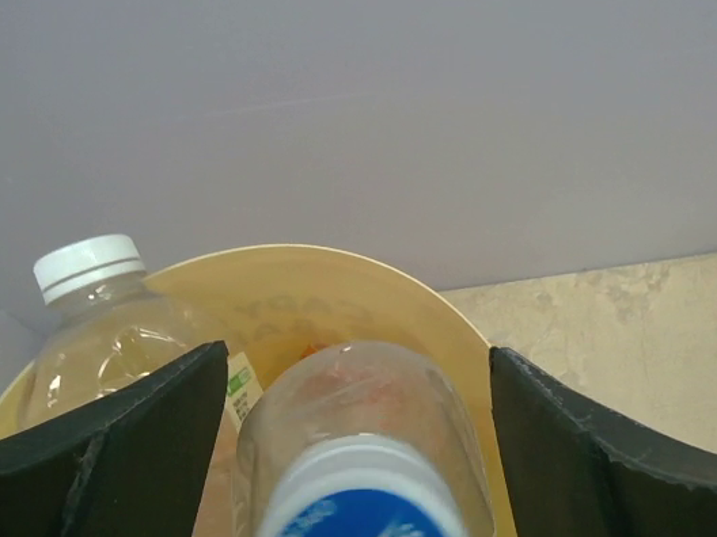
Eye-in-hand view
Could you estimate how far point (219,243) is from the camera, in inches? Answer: 16.8 in
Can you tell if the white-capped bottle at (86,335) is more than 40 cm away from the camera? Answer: no
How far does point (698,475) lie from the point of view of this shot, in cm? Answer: 6.2 cm
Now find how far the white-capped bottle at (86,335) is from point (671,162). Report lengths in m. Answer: 0.404 m
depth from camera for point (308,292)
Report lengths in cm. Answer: 28.7 cm
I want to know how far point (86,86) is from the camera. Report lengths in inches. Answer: 12.0 in
